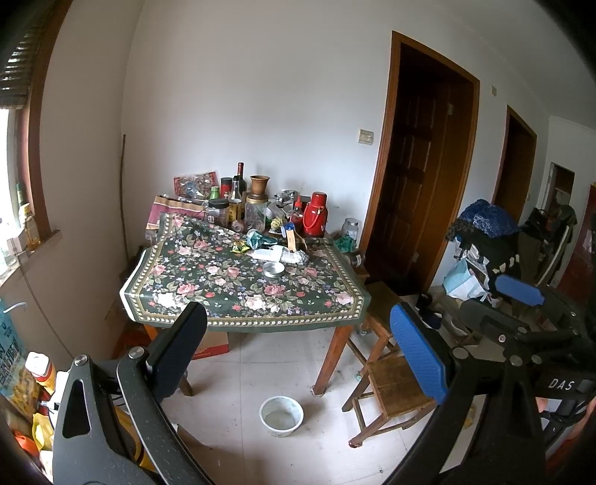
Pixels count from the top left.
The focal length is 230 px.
The z-distance from the camera to the crumpled teal-green wrapper seen at (257, 237) is 81.7 centimeters.
Ranking the crumpled yellow snack wrapper seen at (241, 247) and point (325, 96) by depth, the farther comes out as point (325, 96).
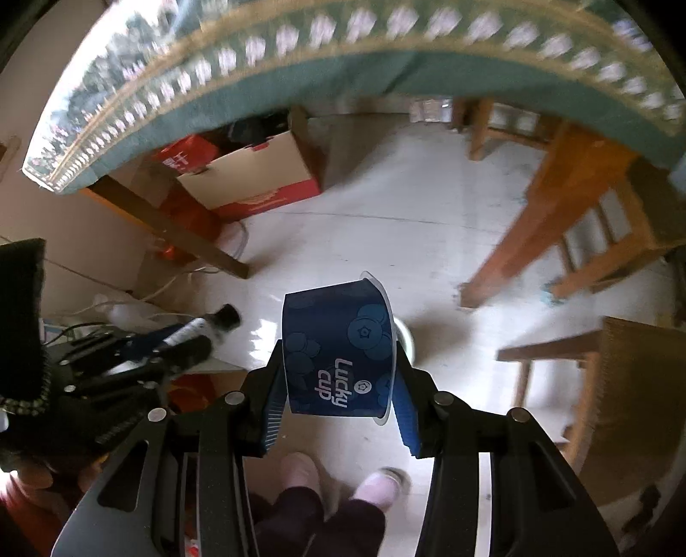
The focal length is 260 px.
The z-distance from the camera to point (241, 425) is 6.7 centimeters.
Ranking the blue plastic cup seen at (339, 351) and point (157, 169) by depth, the farther comes out as point (157, 169).
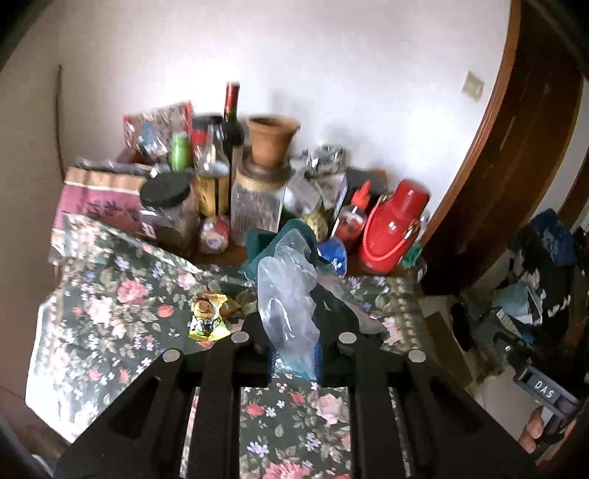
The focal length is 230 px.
The z-distance from the camera to the dark green floral cloth seen at (110, 295) is 29.1 centimeters.
Ranking point (308, 355) and the red jug seen at (394, 228) by depth, the farther comes out as the red jug seen at (394, 228).
